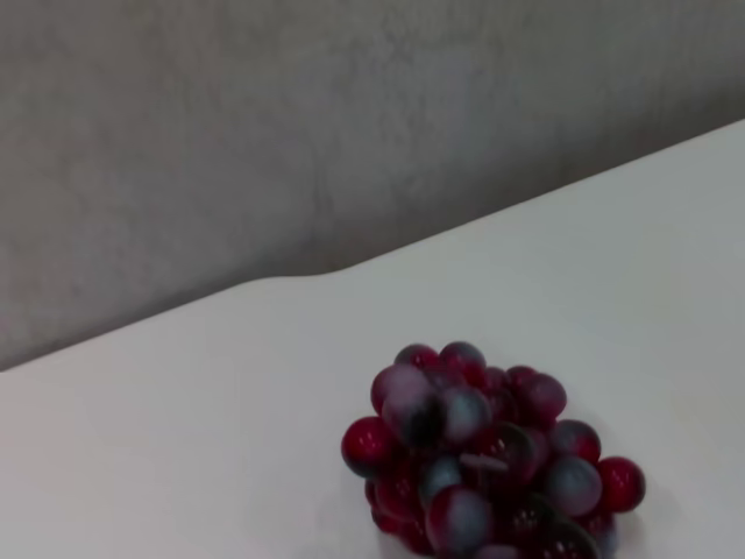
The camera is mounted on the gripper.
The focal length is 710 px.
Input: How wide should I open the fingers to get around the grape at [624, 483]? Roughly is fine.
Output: The estimated width of the grape at [624, 483] is 14mm.
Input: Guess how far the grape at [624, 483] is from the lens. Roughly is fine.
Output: The z-distance from the camera to the grape at [624, 483] is 232mm.
